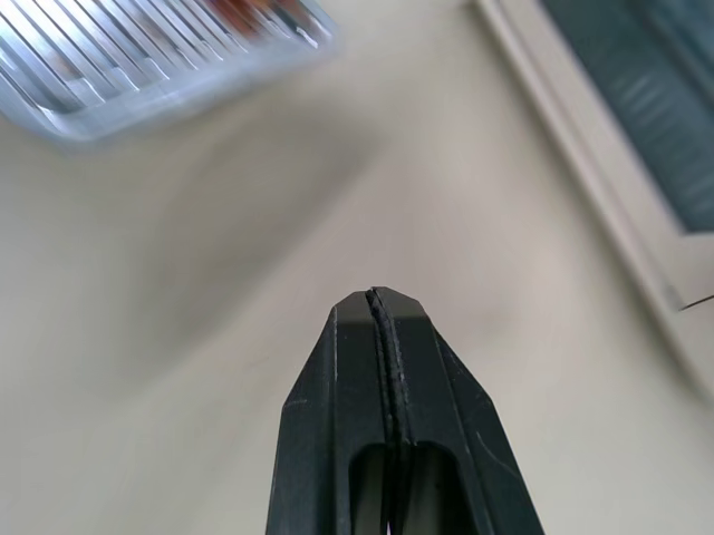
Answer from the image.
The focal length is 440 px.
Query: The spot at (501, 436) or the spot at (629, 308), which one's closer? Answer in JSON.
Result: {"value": "spot at (501, 436)"}
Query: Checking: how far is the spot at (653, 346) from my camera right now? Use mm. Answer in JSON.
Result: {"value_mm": 203}
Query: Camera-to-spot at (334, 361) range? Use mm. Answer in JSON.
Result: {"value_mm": 68}
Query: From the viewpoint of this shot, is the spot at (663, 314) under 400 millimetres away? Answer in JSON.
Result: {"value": true}
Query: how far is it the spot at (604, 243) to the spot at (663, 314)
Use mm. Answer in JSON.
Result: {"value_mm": 45}
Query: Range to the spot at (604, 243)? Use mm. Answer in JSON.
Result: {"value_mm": 220}
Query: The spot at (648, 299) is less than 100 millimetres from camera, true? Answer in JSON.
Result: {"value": false}
